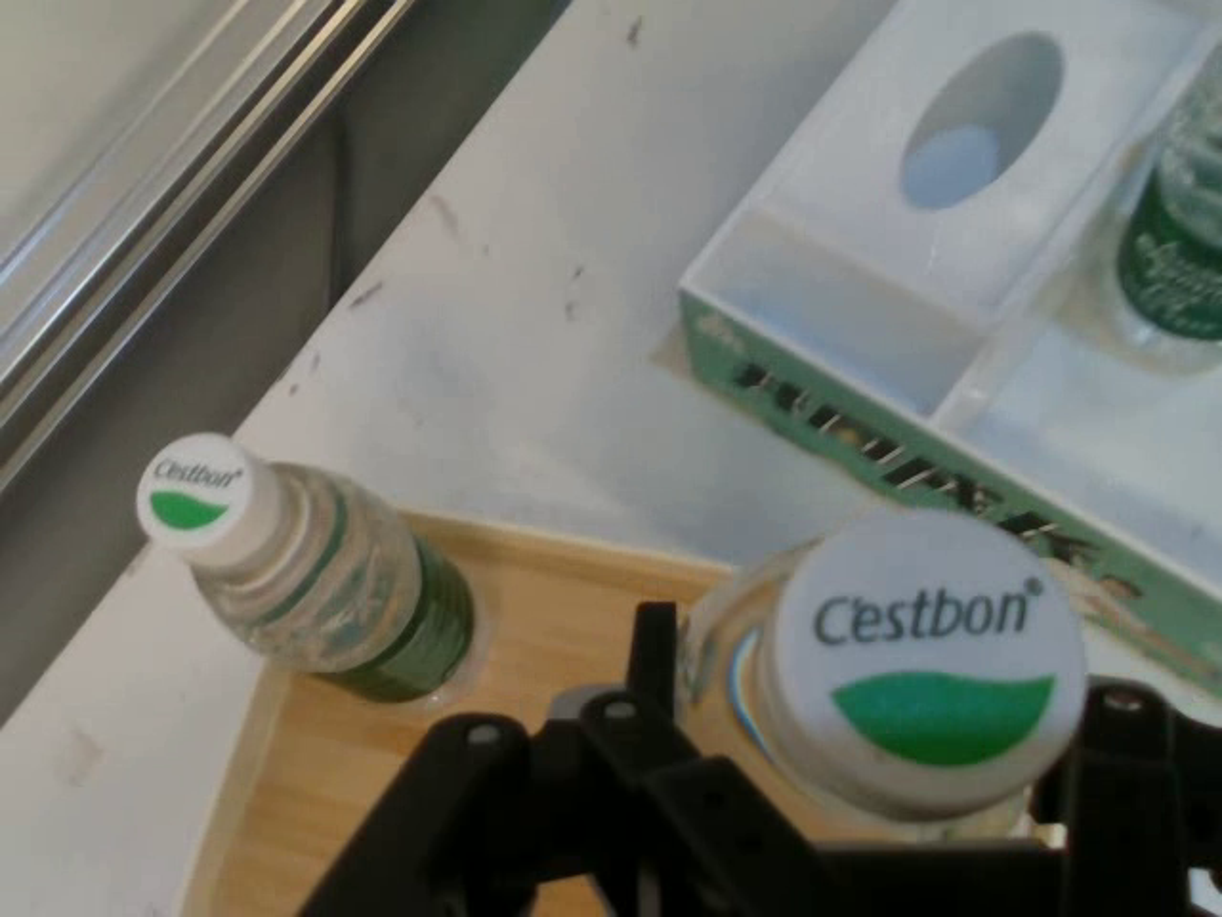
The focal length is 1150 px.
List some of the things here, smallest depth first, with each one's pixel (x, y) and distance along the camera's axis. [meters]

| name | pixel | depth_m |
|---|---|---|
| white tissue box organizer | [913, 239] | 0.415 |
| wooden tray | [310, 759] | 0.464 |

